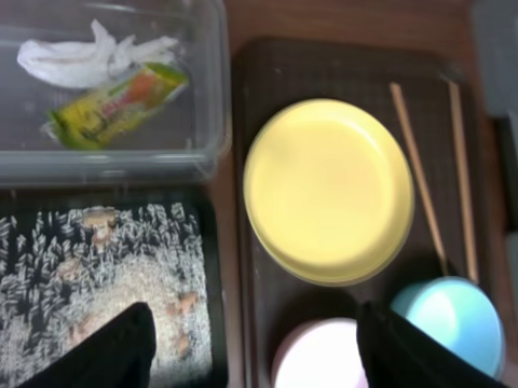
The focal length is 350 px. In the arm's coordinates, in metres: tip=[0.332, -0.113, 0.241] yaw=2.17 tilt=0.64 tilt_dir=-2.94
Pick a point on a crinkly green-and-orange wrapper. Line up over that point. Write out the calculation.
Crinkly green-and-orange wrapper: pixel (111, 111)
Where the gripper would land: (179, 261)
Error right in the picture ≈ -0.065 m
Error up in the picture ≈ 0.132 m
Picture right, in the arm's axes = (cos(yaw), sin(yaw)) = (cos(2.17), sin(2.17)) = (-0.564, 0.826)
Picture up, in the arm's axes = (-sin(yaw), cos(yaw)) = (-0.826, -0.564)
Move = error right · picture right + error up · picture up = -0.065 · (-0.564, 0.826) + 0.132 · (-0.826, -0.564) = (-0.072, -0.128) m
New position = tip + move = (0.332, -0.113) + (-0.072, -0.128) = (0.260, -0.241) m
Distance to move = √((-0.072)² + (-0.128)²) = 0.147 m
Lined up before moving (within 0.02 m)? 0.147 ≥ 0.02, so no
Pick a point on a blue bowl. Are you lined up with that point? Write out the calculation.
Blue bowl: pixel (445, 305)
Where the gripper would land: (179, 261)
Error right in the picture ≈ 0.292 m
Error up in the picture ≈ -0.050 m
Picture right, in the arm's axes = (cos(yaw), sin(yaw)) = (cos(2.17), sin(2.17)) = (-0.564, 0.826)
Picture up, in the arm's axes = (-sin(yaw), cos(yaw)) = (-0.826, -0.564)
Move = error right · picture right + error up · picture up = 0.292 · (-0.564, 0.826) + (-0.050) · (-0.826, -0.564) = (-0.123, 0.269) m
New position = tip + move = (0.332, -0.113) + (-0.123, 0.269) = (0.209, 0.156) m
Distance to move = √((-0.123)² + 0.269²) = 0.296 m
Lined up (within 0.02 m)? 0.296 ≥ 0.02, so no
